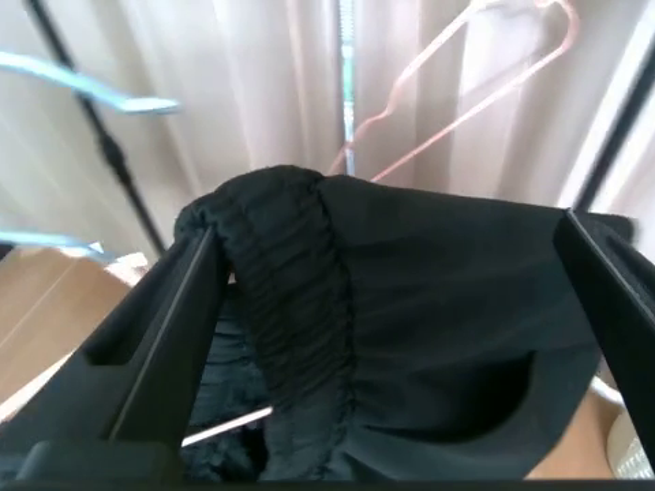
Pixel 343,45 sits 662mm from the camera.
As the crow flies, pixel 371,60 to pixel 164,81 is 437mm.
As far as I can tell, pixel 481,56 is 593mm from the camera.
